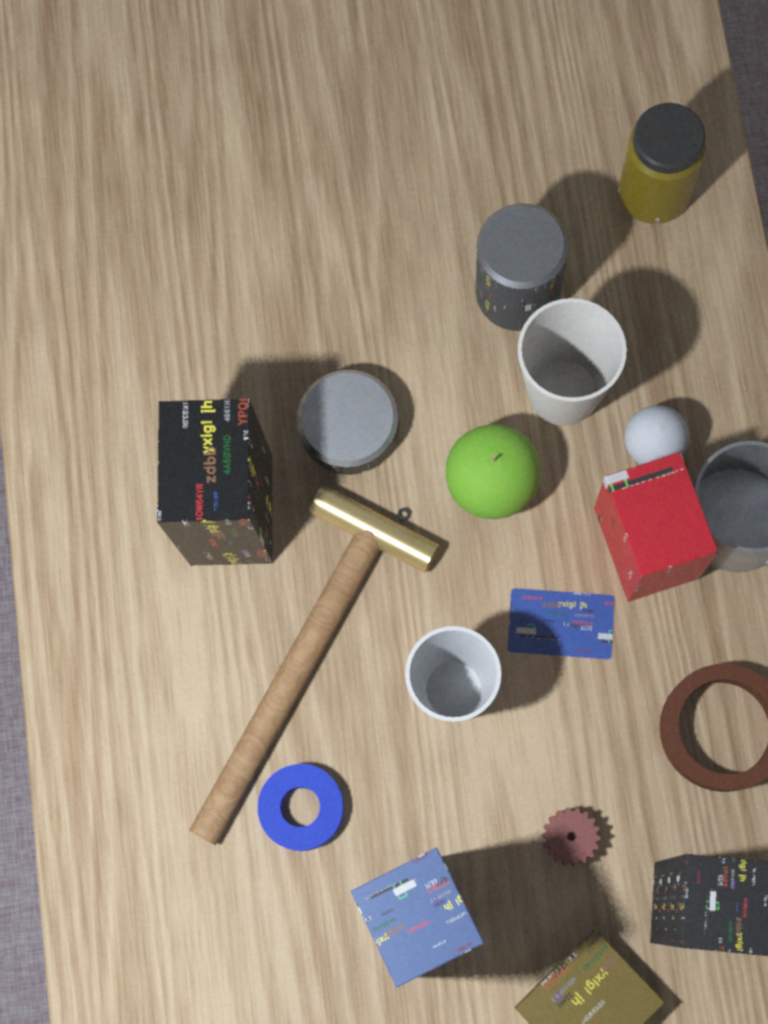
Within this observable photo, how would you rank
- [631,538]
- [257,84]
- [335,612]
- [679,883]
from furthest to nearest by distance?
1. [257,84]
2. [335,612]
3. [631,538]
4. [679,883]

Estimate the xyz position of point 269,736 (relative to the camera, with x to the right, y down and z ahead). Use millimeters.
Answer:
(-93, 182, 1364)

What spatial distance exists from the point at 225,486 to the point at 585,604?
1.082 feet

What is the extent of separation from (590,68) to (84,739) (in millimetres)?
738

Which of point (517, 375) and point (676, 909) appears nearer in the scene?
point (676, 909)

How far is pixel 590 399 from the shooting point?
4.360 feet

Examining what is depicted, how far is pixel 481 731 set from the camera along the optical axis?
4.525ft

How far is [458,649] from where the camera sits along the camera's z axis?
1.351 meters

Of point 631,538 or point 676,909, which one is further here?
point 631,538

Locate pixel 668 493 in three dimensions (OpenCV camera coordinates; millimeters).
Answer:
(221, -14, 1306)

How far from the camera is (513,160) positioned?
149.5 cm

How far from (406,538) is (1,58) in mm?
590

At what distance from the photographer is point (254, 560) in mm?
1405

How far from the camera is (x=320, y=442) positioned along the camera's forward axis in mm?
1406

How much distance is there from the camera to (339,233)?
1.486 m

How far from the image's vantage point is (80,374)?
1466 millimetres

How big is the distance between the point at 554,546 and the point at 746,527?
16.0cm
